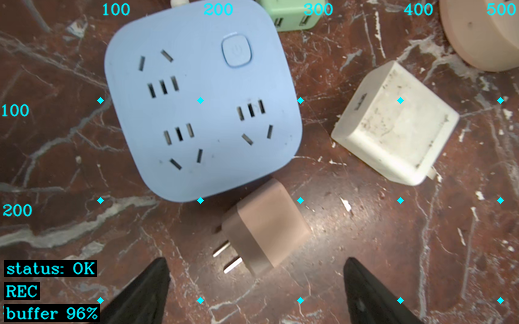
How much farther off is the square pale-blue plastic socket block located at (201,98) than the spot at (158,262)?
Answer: 2.3 centimetres
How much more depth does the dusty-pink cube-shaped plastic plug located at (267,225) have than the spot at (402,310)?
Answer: 6.2 centimetres
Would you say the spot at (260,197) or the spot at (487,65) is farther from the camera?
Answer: The spot at (487,65)
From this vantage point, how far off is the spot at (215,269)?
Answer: 15.3 centimetres
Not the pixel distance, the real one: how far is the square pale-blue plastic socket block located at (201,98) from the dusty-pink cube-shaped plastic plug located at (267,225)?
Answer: 8.1 centimetres
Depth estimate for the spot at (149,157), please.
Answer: 11.2 centimetres
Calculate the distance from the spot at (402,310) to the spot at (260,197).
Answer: 8.0 centimetres
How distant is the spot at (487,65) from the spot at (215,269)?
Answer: 25.2 centimetres
